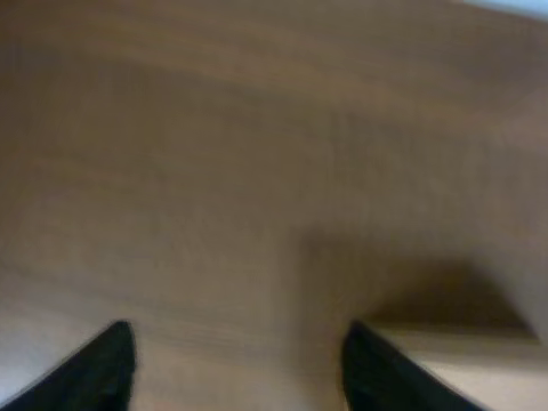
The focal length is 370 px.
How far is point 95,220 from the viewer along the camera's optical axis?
1.181 ft

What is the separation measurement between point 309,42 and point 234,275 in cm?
25.7

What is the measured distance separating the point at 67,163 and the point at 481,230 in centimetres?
42.8

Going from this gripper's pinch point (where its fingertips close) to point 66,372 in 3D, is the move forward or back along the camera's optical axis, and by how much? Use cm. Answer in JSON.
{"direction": "back", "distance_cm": 3.2}

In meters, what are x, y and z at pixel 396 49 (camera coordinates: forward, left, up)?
(0.406, -0.130, 0.167)

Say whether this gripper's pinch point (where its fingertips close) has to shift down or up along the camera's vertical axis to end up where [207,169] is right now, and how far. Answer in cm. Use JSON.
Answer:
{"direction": "up", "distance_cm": 7.1}

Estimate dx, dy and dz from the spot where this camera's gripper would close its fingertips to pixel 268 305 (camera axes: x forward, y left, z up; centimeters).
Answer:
(27.1, -0.2, -6.4)

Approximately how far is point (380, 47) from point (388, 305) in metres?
0.270

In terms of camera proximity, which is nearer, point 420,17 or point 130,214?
point 130,214

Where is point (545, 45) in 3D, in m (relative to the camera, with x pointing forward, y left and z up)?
(0.421, -0.292, 0.174)

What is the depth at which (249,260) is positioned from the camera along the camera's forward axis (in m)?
0.369

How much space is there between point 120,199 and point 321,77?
0.244 m

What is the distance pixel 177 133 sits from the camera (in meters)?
0.377

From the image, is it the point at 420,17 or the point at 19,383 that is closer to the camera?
the point at 19,383

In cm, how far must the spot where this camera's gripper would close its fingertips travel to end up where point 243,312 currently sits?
27.8

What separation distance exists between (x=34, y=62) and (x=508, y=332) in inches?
22.08

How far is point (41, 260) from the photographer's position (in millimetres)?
351

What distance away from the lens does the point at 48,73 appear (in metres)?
0.372

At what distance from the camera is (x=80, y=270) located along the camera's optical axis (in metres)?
0.354

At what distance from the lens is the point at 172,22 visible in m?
0.389

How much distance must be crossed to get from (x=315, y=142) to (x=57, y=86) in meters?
0.277

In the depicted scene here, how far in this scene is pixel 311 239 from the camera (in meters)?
0.377

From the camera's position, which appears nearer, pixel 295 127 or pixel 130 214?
pixel 130 214

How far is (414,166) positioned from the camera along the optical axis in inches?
15.52

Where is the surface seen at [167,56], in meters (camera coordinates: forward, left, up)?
(0.385, 0.114, 0.158)
